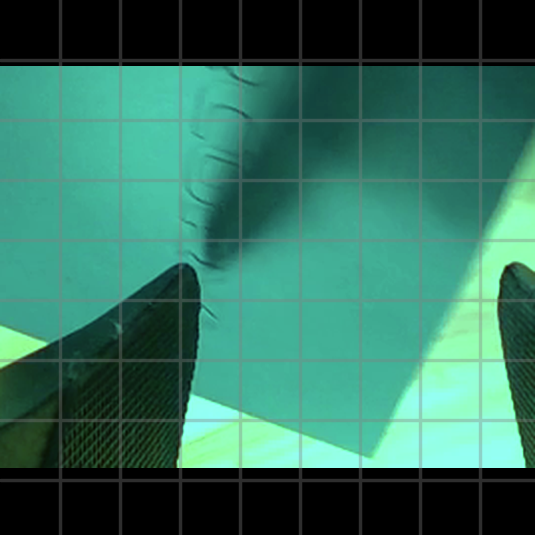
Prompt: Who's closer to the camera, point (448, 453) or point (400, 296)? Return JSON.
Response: {"answer": "point (400, 296)"}

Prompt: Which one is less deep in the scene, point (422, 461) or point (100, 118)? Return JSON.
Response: {"answer": "point (100, 118)"}

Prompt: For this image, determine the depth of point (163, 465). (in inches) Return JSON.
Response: {"answer_in": 5.1}

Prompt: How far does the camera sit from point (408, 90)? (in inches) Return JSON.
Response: {"answer_in": 4.7}

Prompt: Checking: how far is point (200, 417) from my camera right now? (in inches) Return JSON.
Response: {"answer_in": 9.5}

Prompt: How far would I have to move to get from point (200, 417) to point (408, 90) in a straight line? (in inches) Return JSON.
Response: {"answer_in": 5.8}

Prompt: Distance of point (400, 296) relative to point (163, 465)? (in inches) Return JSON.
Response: {"answer_in": 2.1}

